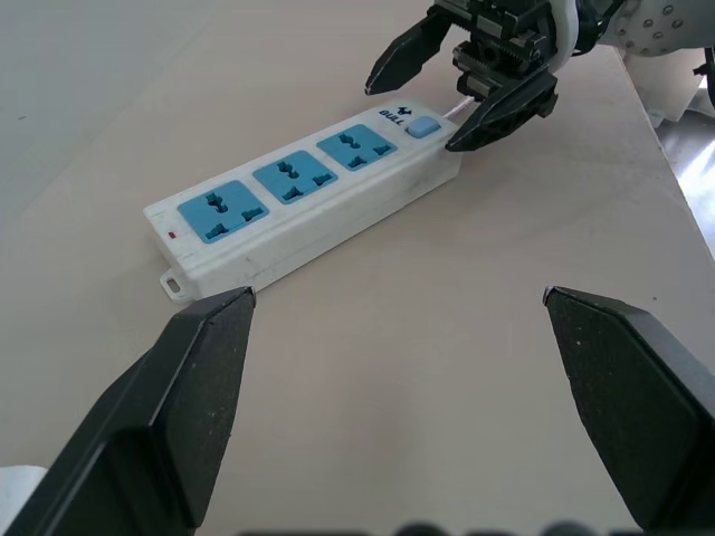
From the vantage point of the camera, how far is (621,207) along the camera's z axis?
260 mm

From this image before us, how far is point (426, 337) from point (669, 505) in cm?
13.5

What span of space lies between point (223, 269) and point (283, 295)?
0.109 ft

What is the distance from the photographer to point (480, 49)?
26.7 centimetres

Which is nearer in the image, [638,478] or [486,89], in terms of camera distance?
[638,478]

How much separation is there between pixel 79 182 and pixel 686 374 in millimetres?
304

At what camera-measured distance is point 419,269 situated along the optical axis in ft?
0.740

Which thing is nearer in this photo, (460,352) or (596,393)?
(596,393)

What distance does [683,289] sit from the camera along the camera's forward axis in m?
0.219

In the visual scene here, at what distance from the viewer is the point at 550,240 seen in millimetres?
240

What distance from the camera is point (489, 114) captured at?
0.780 ft

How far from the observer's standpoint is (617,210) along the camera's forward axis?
258mm

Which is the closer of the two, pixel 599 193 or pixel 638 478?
pixel 638 478

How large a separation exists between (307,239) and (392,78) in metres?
0.133

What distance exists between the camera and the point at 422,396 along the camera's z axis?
17.9 centimetres

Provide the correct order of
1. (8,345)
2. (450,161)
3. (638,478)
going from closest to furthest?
1. (638,478)
2. (8,345)
3. (450,161)

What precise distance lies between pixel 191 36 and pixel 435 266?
1.143ft

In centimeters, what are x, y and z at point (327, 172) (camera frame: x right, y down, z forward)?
(-1.6, -5.0, 22.6)

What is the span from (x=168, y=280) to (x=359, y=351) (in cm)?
9.8

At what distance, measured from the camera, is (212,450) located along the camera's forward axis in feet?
0.244

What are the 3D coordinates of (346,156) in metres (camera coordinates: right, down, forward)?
(-0.007, -0.060, 0.234)

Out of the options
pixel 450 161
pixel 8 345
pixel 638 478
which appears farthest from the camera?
pixel 450 161

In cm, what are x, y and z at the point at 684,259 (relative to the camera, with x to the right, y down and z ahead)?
(17.4, -0.6, 23.3)
